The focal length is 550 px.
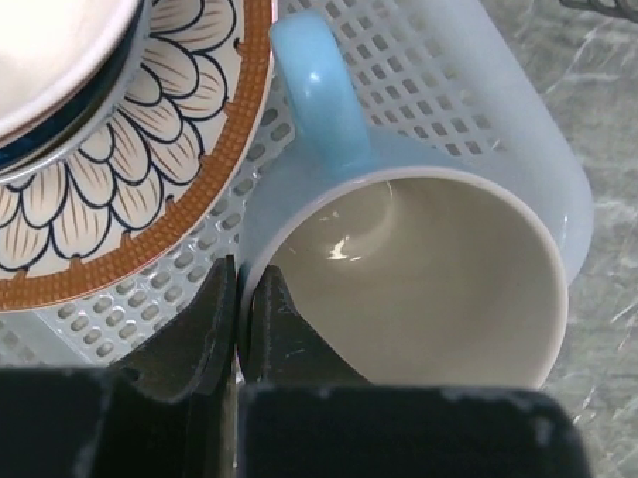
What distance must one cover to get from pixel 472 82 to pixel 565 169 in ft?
0.140

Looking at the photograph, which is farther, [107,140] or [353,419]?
[107,140]

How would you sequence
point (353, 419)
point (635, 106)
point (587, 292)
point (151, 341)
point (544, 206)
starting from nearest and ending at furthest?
point (353, 419)
point (151, 341)
point (544, 206)
point (635, 106)
point (587, 292)

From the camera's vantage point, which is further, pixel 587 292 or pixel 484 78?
pixel 587 292

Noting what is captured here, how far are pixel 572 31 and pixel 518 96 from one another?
13.8 cm

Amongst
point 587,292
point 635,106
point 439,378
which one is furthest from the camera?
point 587,292

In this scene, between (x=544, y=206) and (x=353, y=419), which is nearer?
(x=353, y=419)

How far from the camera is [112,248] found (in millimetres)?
203

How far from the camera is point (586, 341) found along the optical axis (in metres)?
0.335

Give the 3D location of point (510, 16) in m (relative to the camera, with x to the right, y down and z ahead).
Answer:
(0.096, -0.112, 0.279)

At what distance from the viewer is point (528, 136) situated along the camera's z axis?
0.186 meters

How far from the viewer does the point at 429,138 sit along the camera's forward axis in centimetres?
23.4

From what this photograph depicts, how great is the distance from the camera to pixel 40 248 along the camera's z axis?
205 mm

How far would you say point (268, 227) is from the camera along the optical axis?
12.7 centimetres

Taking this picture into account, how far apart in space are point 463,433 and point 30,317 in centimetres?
28.5

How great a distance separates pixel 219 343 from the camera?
90 mm

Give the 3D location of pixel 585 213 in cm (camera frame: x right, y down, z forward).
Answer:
(9.1, -0.9, 19.5)

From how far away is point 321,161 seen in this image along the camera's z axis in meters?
0.128

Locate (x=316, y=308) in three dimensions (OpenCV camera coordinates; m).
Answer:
(-0.001, 0.023, 0.187)

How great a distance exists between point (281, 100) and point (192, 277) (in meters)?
0.100

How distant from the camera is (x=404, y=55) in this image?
0.203 meters

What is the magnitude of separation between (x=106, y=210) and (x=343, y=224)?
0.093 m

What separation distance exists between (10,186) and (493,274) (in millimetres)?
180
